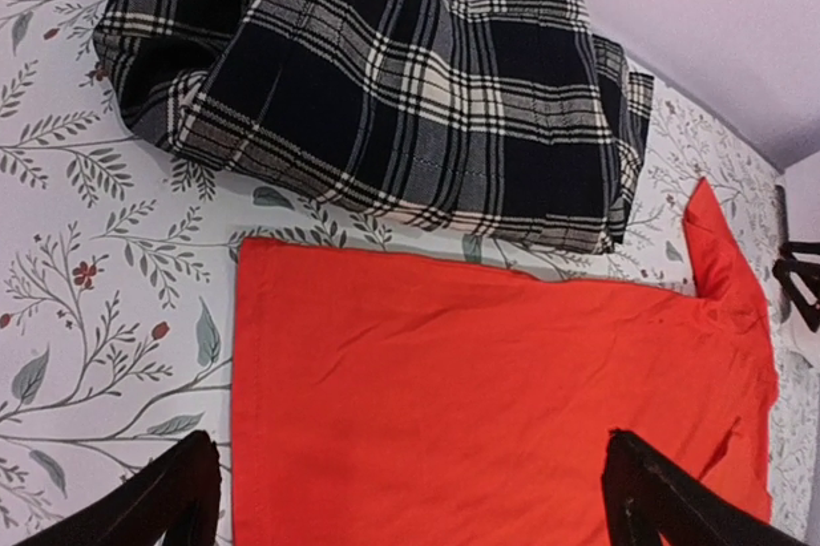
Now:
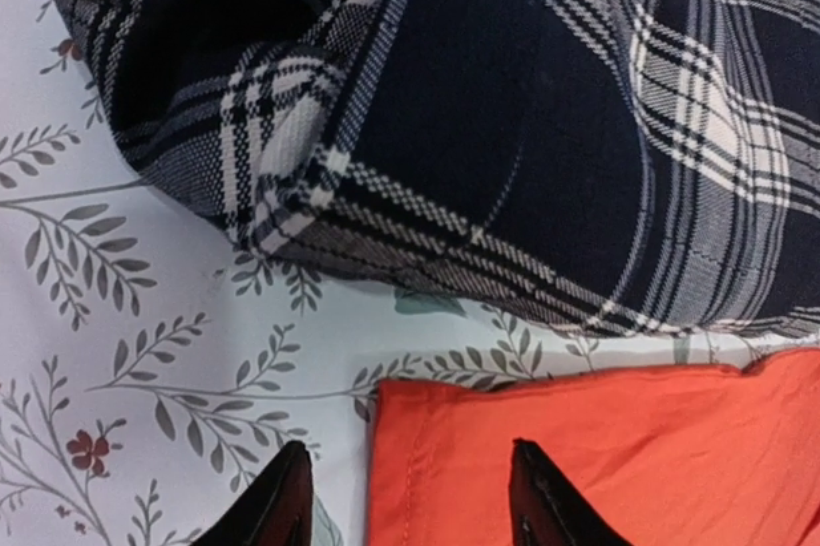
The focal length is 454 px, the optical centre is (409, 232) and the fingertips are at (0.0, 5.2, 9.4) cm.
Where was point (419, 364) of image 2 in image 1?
[266, 233]
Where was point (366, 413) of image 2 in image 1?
[235, 258]
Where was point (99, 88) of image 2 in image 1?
[115, 89]
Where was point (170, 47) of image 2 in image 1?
[149, 71]
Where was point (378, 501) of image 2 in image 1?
[239, 311]
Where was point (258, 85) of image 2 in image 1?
[183, 82]
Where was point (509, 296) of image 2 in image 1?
[287, 167]
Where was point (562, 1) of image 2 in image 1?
[305, 38]
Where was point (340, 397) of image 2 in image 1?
[222, 247]
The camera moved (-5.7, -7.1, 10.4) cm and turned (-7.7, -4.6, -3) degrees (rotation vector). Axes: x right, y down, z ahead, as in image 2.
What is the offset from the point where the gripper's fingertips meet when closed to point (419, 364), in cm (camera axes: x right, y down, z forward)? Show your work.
Match in image 1: (266, 233)
Lens distortion: small
Without the rotation = (266, 233) rotated by (7.7, 4.6, 3) degrees = (306, 166)
Parallax in y = 166 − 364 = -198 px
Pixels from centre = 166 − 232 = -66 px
Depth = (focal length × move down − pixels from centre × move ahead) / parallax = (454 × (-7.1) − (-66) × 10.4) / (-198) = (-3223.4 − (-686.4)) / (-198) = -2537 / (-198) = 12.8 cm
Right of the camera ≈ 0.3 cm
Down from the camera ≈ 3.9 cm
From the fingertips = (right, down, depth) − fingertips = (0.3, 3.9, 12.8) − (0.0, 5.2, 9.4) = (0.3, -1.3, 3.4) cm
Between the fingers? no
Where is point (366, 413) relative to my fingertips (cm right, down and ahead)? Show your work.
Match in image 1: (235, 258)
Lens distortion: small
Without the rotation = (235, 258) rotated by (7.7, 4.6, 3) degrees = (276, 189)
Parallax in y = 189 − 413 = -224 px
Pixels from centre = 189 − 232 = -43 px
Depth = (focal length × move down − pixels from centre × move ahead) / parallax = (454 × (-7.1) − (-43) × 10.4) / (-224) = (-3223.4 − (-447.2)) / (-224) = -2776.2 / (-224) = 12.4 cm
Right of the camera ≈ -1.3 cm
Down from the camera ≈ 5.3 cm
From the fingertips = (right, down, depth) − fingertips = (-1.3, 5.3, 12.4) − (0.0, 5.2, 9.4) = (-1.3, 0.1, 3.0) cm
Between the fingers? no
